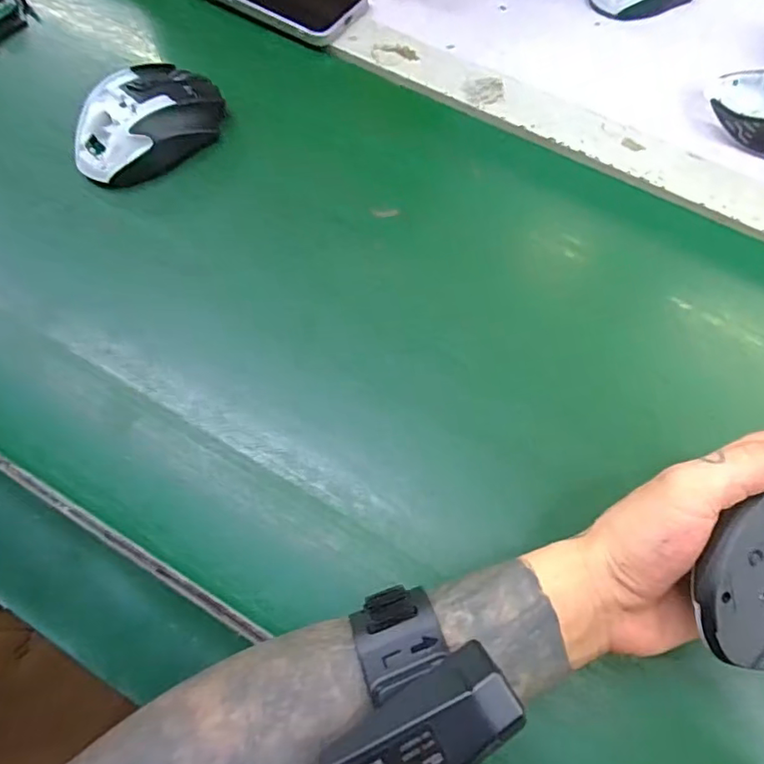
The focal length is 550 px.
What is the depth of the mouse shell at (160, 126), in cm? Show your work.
Endpoints: (75, 128), (223, 128)
Actual span ≈ 10.9 cm
Span in the image = 223 − 75 = 148 px
Distance = focal length × actual span ÷ span in the image = 550 × 10.9 ÷ 148 = 40.5 cm
